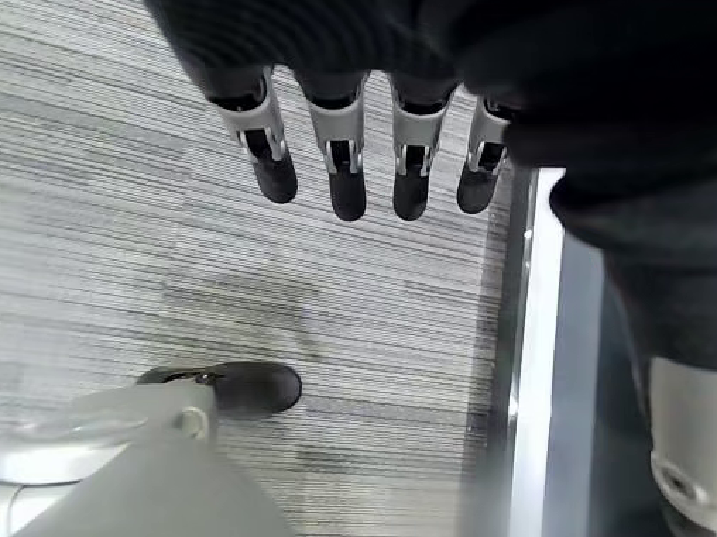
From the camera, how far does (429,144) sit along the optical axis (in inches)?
6.39

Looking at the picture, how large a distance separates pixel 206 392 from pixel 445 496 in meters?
0.368

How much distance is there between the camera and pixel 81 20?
535 millimetres

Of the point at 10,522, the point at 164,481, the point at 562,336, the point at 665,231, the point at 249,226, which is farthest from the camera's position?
the point at 249,226

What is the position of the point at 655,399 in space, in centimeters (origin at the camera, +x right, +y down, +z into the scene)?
(4.9, 2.2, 6.9)

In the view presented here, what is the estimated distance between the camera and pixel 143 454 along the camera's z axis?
0.178m

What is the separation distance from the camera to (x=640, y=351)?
0.221 ft

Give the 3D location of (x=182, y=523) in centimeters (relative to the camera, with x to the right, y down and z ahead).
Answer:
(-4.6, 6.7, 11.7)

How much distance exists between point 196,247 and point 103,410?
304 millimetres

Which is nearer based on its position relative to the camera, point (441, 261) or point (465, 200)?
point (465, 200)

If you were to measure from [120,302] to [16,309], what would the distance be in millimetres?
94

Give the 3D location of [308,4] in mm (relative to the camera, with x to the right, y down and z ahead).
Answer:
(-7, -40, 71)

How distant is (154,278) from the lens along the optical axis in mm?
511

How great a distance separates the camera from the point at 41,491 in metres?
0.188

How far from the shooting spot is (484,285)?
0.593 meters

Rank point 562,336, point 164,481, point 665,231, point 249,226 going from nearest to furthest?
point 665,231
point 164,481
point 562,336
point 249,226

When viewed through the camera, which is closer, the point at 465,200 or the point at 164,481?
the point at 164,481

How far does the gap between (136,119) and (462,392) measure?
0.507 metres

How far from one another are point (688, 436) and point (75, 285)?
0.552 meters

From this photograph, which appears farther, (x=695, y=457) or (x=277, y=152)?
(x=277, y=152)

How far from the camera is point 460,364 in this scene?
56.9 centimetres

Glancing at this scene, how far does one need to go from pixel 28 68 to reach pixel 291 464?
0.518 metres

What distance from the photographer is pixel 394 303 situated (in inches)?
22.16
